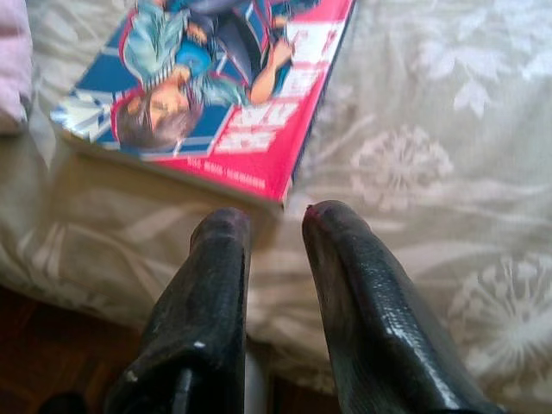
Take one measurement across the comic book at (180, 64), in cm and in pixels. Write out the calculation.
True size: about 14.7 cm
Edges: (107, 43), (316, 104)
Size in the image = sqrt((316 - 107)^2 + (104 - 43)^2) = 218 px
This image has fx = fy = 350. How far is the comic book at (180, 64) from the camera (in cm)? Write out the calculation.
Depth = focal length * true size / size in the image = 350 * 14.7 / 218 = 23.6 cm
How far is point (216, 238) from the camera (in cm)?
7.5
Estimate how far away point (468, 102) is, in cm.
23.7
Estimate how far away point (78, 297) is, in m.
0.242
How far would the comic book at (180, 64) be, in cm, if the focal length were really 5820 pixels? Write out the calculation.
Depth = focal length * true size / size in the image = 5820 * 14.7 / 218 = 392.4 cm
